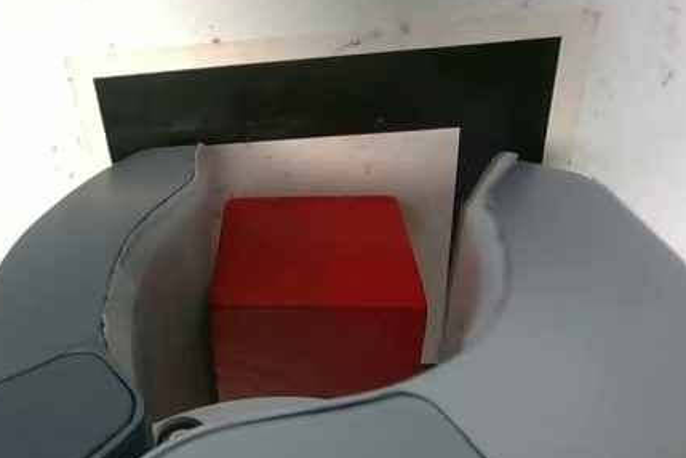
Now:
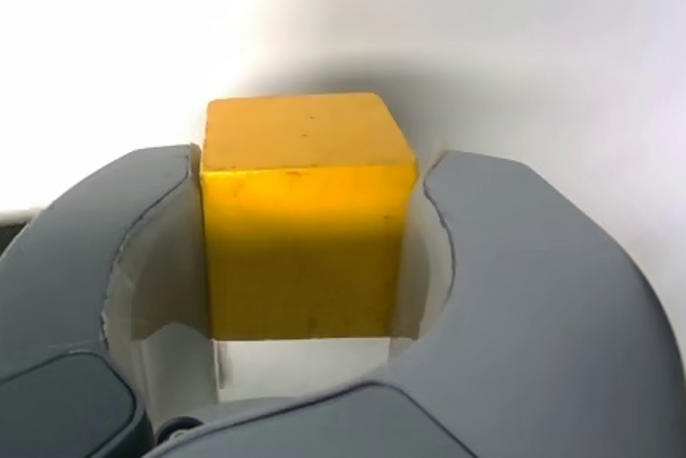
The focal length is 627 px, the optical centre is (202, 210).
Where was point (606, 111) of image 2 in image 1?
out of view
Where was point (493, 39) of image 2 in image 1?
out of view
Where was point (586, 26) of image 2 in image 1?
out of view
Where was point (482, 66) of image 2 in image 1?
out of view
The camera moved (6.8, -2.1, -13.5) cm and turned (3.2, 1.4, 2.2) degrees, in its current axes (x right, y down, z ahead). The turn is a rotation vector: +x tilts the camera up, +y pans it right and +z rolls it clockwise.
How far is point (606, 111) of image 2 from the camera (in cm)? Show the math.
Same point in image 1: out of view, so can't triangulate
Estimated depth ≈ 23.5 cm
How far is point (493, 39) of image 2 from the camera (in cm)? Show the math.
Same point in image 1: out of view, so can't triangulate
Estimated depth ≈ 22.6 cm
